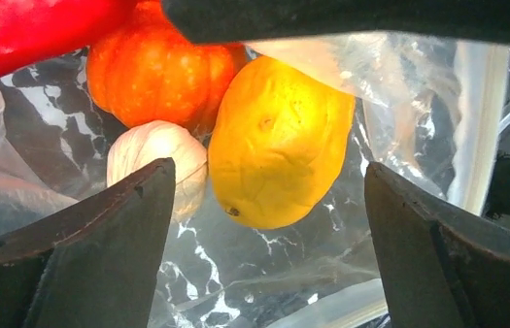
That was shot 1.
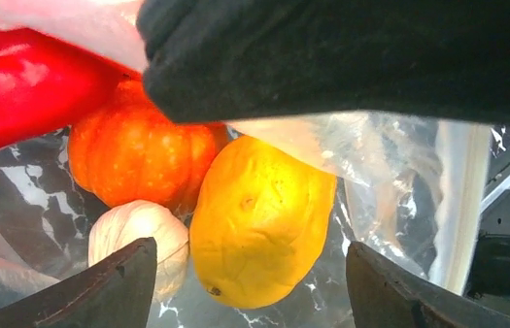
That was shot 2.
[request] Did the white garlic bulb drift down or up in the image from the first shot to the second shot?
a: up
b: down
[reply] b: down
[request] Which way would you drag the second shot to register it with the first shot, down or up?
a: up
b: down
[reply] a: up
